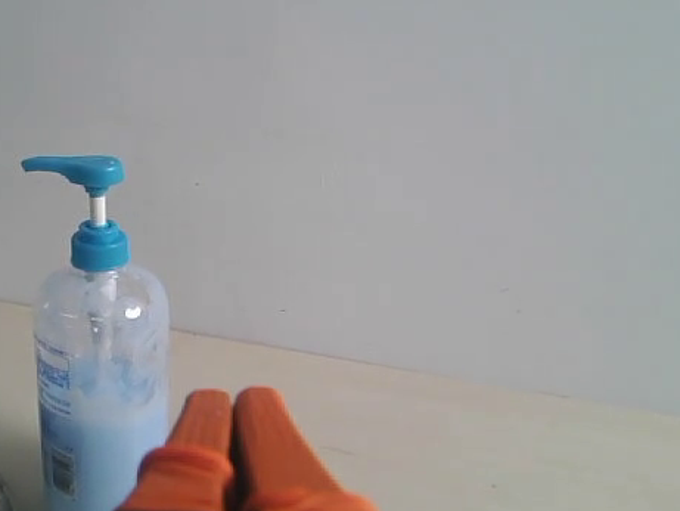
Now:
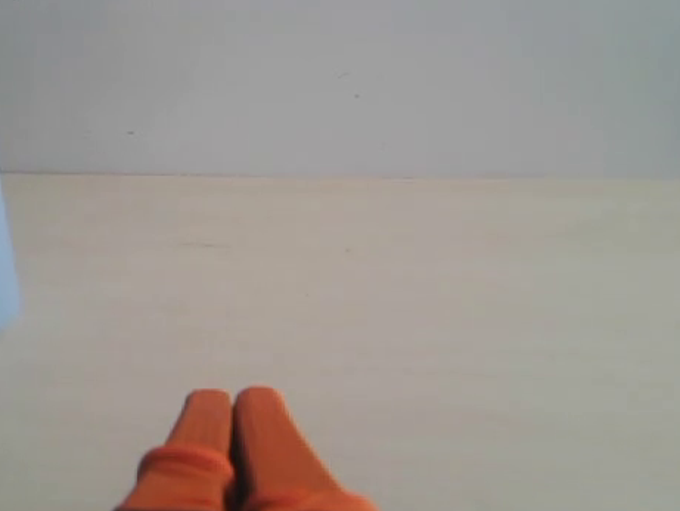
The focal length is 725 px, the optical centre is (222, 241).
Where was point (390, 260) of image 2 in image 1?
[538, 508]
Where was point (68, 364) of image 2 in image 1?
out of view
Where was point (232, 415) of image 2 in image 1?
on the gripper
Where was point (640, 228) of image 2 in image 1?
out of view
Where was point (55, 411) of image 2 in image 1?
out of view
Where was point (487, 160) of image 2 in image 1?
[655, 395]
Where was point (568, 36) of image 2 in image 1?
out of view
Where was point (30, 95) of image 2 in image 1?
[198, 266]
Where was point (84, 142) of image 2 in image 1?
[240, 313]
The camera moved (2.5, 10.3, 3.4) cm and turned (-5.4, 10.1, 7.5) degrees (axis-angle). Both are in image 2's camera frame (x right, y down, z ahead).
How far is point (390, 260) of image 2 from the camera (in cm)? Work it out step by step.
In image 1: (538, 508)
Lens distortion: small
Corrected for the turn = (538, 508) rotated by (5.4, -10.1, -7.5) degrees = (414, 388)
Disparity in y = 388 - 260 = 128 px
Pixels from centre = 388 - 241 = 147 px
Depth = (focal length · move down - pixels from centre · move ahead) / disparity = (725 · 10.3 - 147 · 3.4) / 128 = (7467.5 - 499.8) / 128 = 6967.7 / 128 = 54.4 cm
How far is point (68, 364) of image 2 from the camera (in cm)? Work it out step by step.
In image 1: out of view, so can't triangulate
Estimated depth ≈ 44.4 cm
